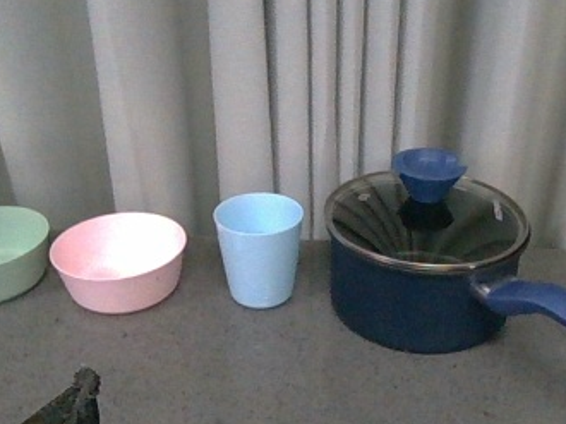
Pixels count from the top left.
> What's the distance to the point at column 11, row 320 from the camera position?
The point at column 11, row 320 sits about 59.2 centimetres away.
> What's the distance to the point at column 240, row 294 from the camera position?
The point at column 240, row 294 sits about 60.0 centimetres away.
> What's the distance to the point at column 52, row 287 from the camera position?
The point at column 52, row 287 sits about 63.8 centimetres away.
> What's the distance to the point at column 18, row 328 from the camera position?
The point at column 18, row 328 sits about 58.2 centimetres away.
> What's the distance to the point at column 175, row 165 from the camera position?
The point at column 175, row 165 sits about 68.8 centimetres away.
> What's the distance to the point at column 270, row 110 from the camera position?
The point at column 270, row 110 sits about 64.3 centimetres away.
